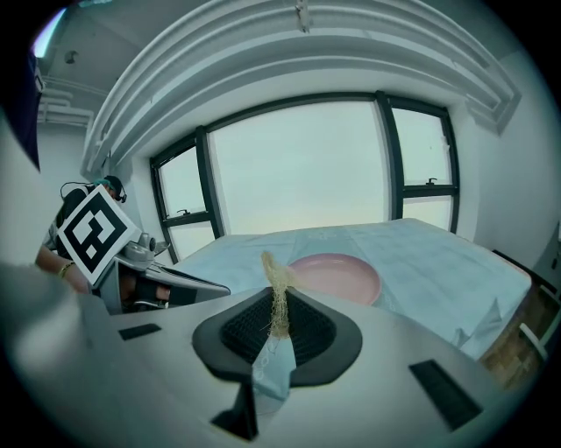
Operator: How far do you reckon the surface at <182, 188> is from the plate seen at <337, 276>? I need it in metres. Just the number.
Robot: 1.688
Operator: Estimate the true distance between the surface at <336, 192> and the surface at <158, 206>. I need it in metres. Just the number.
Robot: 2.072
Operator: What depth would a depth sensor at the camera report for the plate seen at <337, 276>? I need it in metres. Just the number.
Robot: 0.345
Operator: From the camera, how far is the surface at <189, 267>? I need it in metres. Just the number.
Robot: 0.510
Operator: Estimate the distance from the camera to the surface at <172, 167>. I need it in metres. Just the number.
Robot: 1.245
